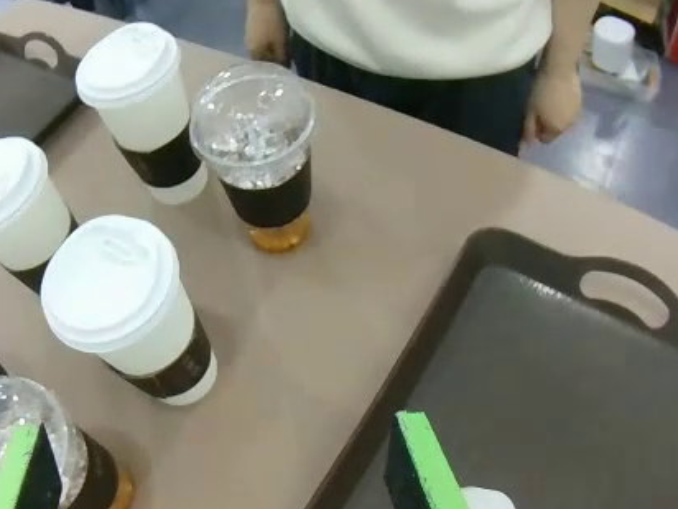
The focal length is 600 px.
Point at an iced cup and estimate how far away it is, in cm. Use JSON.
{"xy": [255, 111], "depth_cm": 40.2}
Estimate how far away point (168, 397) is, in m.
0.444
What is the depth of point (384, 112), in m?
0.602
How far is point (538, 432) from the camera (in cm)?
40.5
